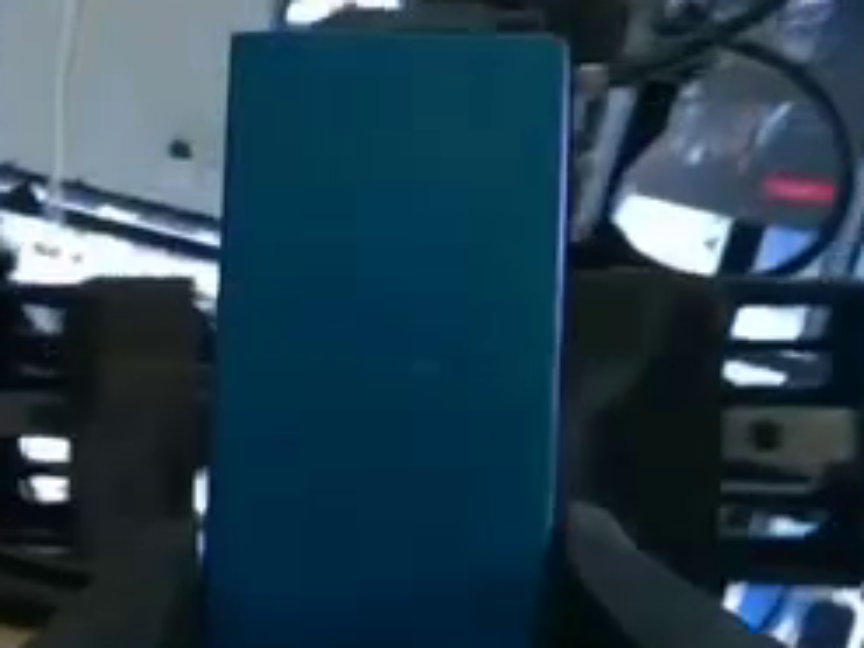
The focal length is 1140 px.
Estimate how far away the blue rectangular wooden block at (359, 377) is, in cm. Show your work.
Physical size ≈ 2.8 cm
Edge pixels: (218, 369), (557, 390)
Size in pixels = √((557 - 218)² + (390 - 369)²) = 340 px
Depth = focal length · physical size / size in pixels = 1140 · 2.8 / 340 = 9.4 cm
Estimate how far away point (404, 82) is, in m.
0.095
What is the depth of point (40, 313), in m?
0.233
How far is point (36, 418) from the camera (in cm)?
22.9
